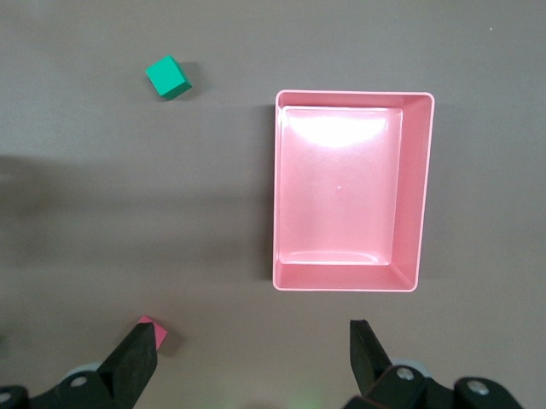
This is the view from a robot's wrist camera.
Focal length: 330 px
(1) In terms of the image's left and right, which way does the pink bin located at (353, 149) go to reach the green cube located at (165, 74)?
Solution: left
(2) is the pink bin located at (353, 149) down or up from the green cube located at (165, 74) in the frame
Solution: down
(3) Does the green cube located at (165, 74) measure under 100 mm across? Yes or no?
Solution: Yes.
